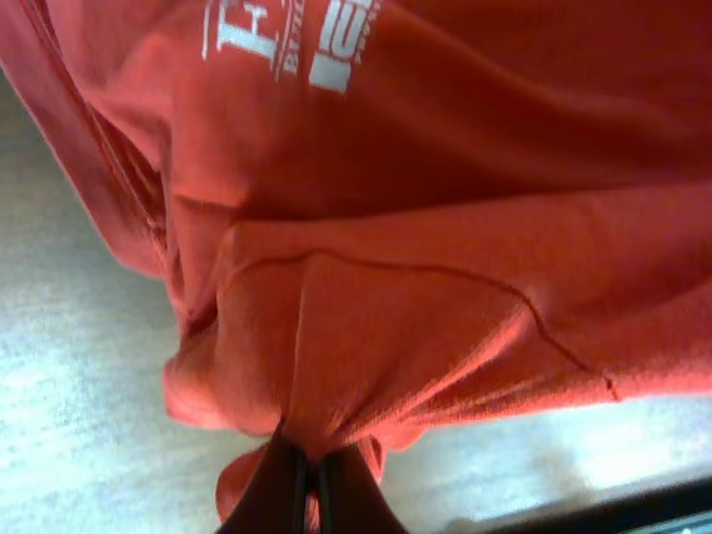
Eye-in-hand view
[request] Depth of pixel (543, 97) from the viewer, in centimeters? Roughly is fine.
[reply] Approximately 17 centimeters.
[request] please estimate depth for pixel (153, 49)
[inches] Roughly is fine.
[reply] That's 6 inches.
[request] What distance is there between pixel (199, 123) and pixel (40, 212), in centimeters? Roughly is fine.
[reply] Best guess: 9 centimeters.
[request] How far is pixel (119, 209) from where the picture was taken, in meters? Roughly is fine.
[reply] About 0.18 meters.
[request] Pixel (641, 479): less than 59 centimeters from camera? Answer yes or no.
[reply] yes
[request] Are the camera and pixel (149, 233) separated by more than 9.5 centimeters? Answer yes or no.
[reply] yes
